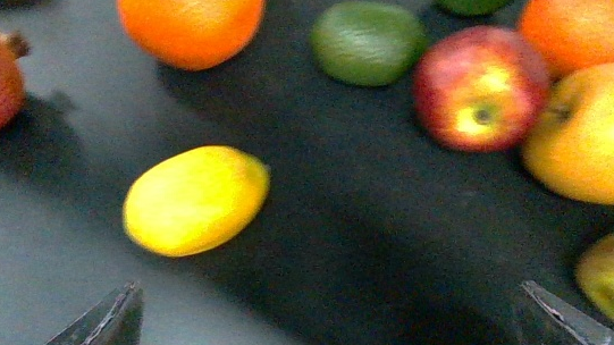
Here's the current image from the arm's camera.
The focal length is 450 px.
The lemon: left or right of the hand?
left
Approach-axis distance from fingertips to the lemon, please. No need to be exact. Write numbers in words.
thirteen centimetres
